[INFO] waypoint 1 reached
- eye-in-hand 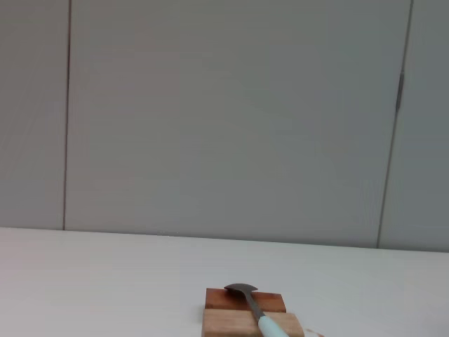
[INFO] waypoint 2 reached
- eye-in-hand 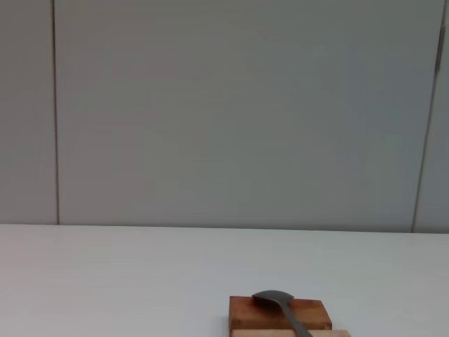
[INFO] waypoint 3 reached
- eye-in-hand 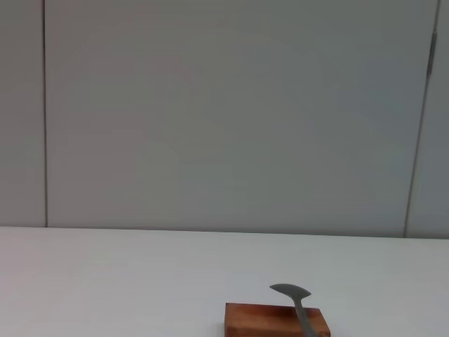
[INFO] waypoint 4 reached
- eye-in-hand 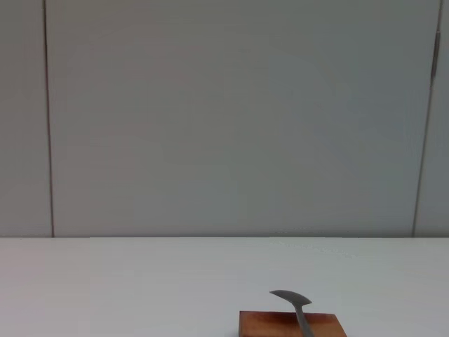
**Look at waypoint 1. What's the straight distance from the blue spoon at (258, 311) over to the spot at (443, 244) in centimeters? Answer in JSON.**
{"estimate_cm": 39.0}

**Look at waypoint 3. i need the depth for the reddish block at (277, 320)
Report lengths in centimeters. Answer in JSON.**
{"estimate_cm": 25.5}

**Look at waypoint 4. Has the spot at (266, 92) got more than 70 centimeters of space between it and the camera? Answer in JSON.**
{"estimate": false}

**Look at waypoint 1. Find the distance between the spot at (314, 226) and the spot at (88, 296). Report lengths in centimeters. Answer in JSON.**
{"estimate_cm": 30.3}

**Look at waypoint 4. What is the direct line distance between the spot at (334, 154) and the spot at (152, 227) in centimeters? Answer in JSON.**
{"estimate_cm": 21.2}

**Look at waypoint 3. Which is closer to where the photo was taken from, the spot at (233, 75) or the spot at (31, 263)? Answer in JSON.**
{"estimate": "spot at (31, 263)"}

